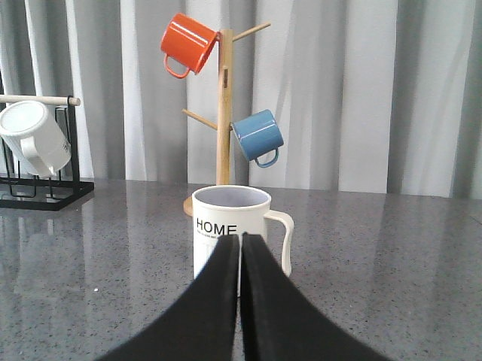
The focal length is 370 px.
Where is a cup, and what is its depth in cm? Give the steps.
Position in the image: (31, 131)
Endpoints: (12, 104), (56, 171)
Span in pixels = √((56 − 12)² + (171 − 104)²) = 80 px
True span ≈ 12.0 cm
Depth = focal length × true span ÷ span in pixels = 370 × 12.0 ÷ 80 = 55.5 cm
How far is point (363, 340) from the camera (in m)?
0.316
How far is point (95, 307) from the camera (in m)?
0.347
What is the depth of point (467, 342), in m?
0.320
